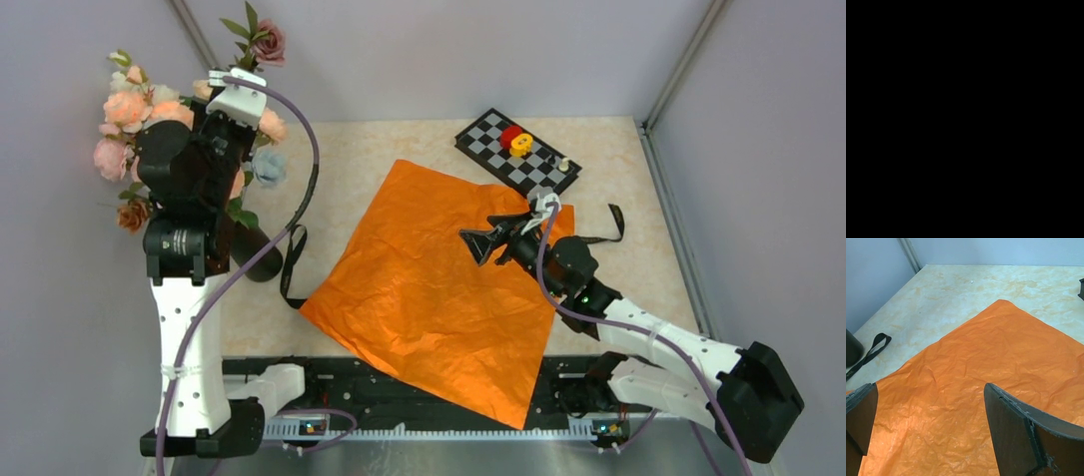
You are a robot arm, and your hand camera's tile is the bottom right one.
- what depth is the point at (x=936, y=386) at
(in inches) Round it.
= 17
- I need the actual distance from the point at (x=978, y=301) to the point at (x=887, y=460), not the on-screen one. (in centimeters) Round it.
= 44
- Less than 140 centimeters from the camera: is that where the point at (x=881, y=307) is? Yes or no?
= yes
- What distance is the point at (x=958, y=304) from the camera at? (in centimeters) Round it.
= 61
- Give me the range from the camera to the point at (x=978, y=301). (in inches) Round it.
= 23
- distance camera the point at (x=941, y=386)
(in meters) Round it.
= 0.44
